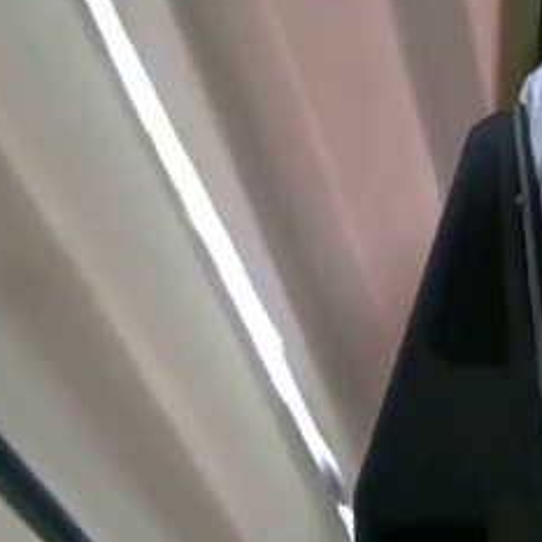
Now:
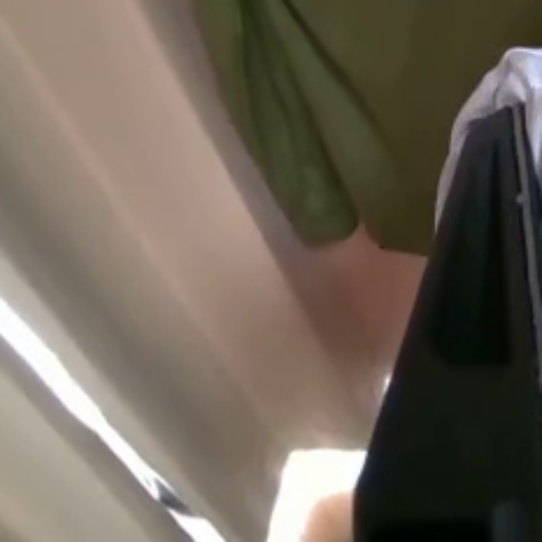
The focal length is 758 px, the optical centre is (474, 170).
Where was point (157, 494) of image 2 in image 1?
[324, 472]
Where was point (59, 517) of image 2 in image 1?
[249, 484]
